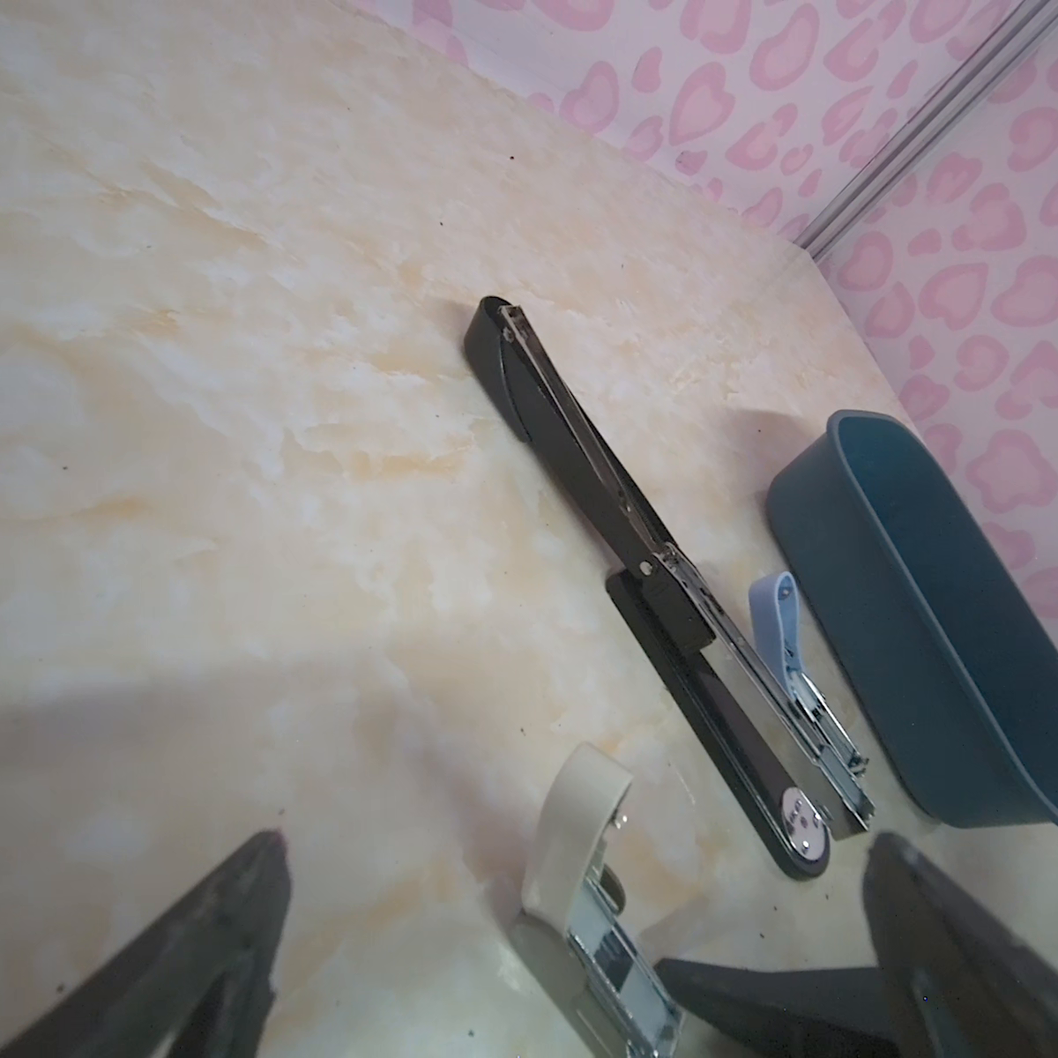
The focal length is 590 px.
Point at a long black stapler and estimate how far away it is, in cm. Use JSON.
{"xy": [754, 725], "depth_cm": 25.9}
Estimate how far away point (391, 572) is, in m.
0.218
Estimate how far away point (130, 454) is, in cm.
18.5
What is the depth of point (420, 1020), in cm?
16.0
